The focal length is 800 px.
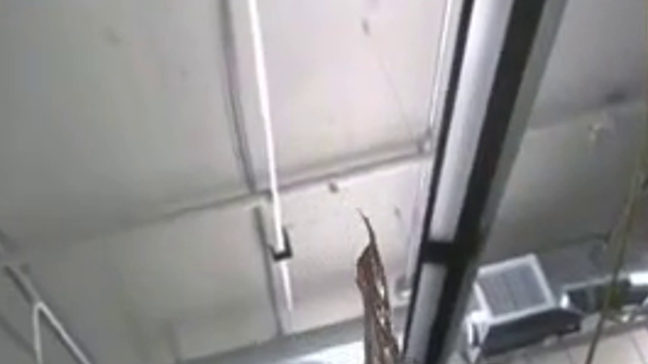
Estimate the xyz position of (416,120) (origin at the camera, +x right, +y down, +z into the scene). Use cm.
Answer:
(35.5, -23.0, 312.0)

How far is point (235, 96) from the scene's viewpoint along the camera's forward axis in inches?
108.24

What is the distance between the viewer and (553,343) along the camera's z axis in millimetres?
4658

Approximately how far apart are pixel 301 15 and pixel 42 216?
1.23 meters

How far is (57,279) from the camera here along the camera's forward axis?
328.4 centimetres

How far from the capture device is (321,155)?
10.266 feet

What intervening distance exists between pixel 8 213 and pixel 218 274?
1.03 metres

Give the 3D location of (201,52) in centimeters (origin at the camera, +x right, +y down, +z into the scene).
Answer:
(-39.2, -40.7, 255.8)

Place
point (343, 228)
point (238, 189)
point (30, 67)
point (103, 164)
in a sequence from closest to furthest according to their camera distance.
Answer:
point (30, 67)
point (103, 164)
point (238, 189)
point (343, 228)

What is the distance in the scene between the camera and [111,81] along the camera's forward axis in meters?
2.54

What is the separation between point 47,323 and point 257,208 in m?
1.12

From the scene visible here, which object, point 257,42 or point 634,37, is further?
point 634,37

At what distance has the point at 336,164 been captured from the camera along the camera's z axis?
319.8 cm

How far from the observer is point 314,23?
2.60 m

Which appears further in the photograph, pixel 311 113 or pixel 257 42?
pixel 311 113

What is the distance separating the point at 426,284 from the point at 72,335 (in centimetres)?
192.5

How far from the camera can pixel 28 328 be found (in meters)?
3.46

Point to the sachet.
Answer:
(370,340)
